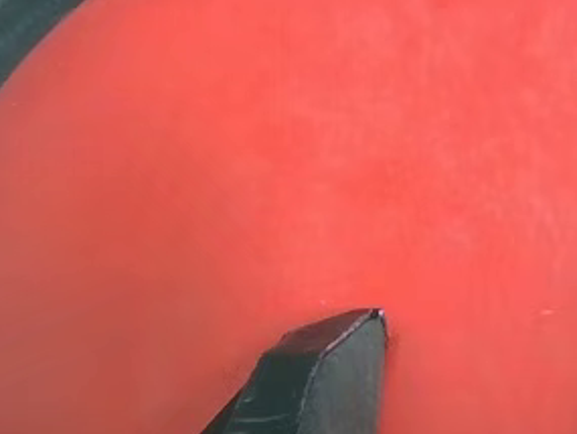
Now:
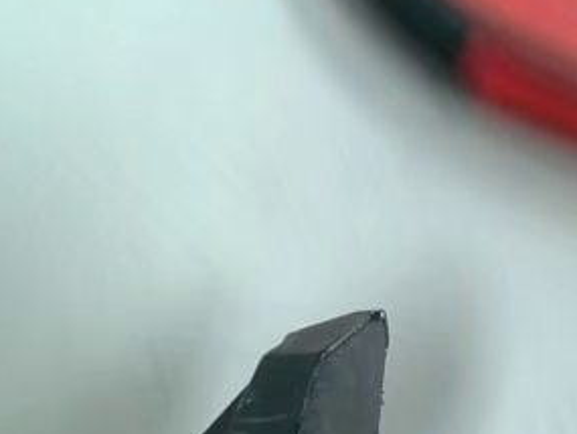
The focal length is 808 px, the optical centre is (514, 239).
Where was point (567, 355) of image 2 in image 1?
out of view
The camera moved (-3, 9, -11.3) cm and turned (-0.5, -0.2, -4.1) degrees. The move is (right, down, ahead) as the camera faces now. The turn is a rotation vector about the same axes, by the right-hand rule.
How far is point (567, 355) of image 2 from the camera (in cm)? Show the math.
Same point in image 1: out of view, so can't triangulate
Depth ≈ 18.3 cm
